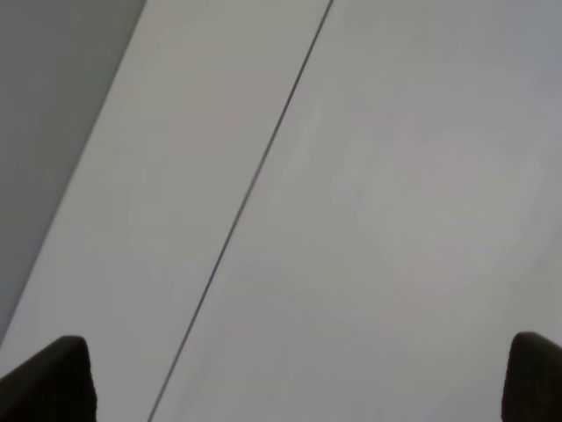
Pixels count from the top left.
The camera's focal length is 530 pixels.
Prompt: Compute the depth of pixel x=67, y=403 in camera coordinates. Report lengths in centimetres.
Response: 10.5 centimetres

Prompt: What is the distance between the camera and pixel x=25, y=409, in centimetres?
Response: 9.0 centimetres

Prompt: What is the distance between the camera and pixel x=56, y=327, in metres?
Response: 0.688 metres

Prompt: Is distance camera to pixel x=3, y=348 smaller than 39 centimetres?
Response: No

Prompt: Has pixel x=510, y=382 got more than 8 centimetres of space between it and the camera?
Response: Yes

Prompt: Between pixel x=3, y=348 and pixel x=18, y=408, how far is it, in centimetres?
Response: 75.1 centimetres

